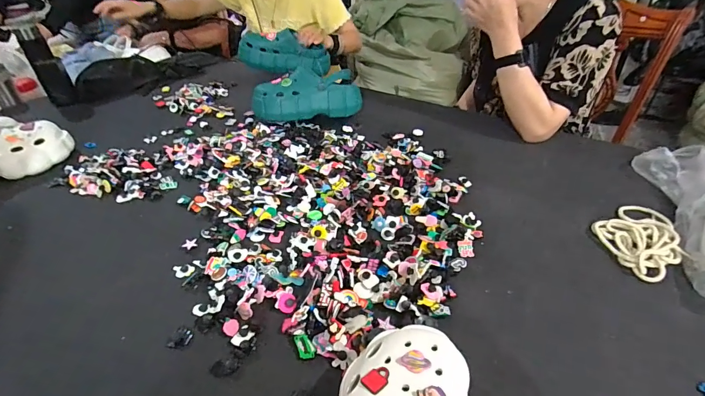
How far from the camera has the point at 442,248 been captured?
0.555 m

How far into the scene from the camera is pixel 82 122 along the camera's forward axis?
987 mm

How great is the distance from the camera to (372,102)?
41.84 inches

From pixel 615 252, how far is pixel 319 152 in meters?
0.533

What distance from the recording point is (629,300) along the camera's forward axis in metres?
0.478

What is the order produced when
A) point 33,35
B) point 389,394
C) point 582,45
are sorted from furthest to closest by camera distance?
point 33,35 > point 582,45 > point 389,394

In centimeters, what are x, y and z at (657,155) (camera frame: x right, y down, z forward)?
(56.6, -8.0, 68.2)

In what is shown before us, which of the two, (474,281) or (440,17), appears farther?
(440,17)

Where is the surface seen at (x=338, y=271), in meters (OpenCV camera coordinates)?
(-0.019, 0.103, 0.518)

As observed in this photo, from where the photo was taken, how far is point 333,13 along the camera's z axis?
4.128ft

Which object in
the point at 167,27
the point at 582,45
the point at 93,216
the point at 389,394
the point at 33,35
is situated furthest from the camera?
the point at 167,27

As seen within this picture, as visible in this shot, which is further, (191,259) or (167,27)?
(167,27)

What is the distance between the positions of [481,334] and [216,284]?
1.178 feet

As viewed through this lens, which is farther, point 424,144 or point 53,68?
point 53,68

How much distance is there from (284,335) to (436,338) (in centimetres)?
19.3

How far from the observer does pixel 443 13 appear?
2203 millimetres

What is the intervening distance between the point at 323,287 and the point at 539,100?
604 millimetres

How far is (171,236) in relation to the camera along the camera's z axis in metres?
0.600

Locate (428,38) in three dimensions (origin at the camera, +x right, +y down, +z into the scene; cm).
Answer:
(45.0, -93.9, 216.0)

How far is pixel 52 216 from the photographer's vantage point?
676mm

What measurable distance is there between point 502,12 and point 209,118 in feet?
2.422

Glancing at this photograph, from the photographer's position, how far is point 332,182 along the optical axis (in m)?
0.680

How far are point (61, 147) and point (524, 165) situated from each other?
3.269ft
